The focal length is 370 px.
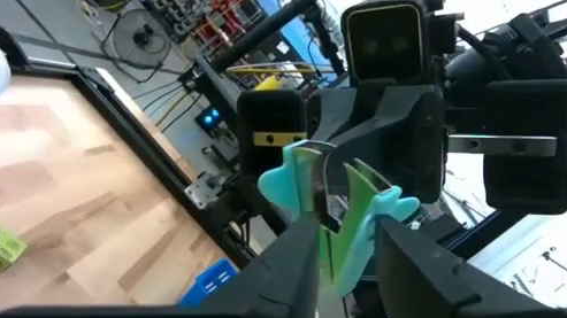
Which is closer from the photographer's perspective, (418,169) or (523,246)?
(418,169)

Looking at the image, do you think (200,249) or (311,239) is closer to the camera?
(311,239)

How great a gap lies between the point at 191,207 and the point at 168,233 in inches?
4.55

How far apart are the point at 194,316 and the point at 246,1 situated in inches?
180.72

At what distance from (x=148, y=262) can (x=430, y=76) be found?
0.482 meters

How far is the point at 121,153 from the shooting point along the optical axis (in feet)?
2.384

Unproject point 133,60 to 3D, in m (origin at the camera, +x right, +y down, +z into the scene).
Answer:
(-1.443, -0.959, 3.739)

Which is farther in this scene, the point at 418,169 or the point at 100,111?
the point at 100,111

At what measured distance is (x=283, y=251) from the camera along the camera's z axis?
0.262ft

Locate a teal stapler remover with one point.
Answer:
(341, 212)

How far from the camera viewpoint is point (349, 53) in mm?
229

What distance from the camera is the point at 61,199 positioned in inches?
19.95

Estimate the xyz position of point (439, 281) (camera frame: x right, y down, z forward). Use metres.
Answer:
(0.028, 0.022, 0.064)

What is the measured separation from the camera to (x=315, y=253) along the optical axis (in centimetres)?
9.0

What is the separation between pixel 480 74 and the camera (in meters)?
0.244

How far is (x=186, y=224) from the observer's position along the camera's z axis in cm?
72.6

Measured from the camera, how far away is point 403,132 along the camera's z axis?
18.4 centimetres

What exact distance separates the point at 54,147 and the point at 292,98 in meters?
0.483
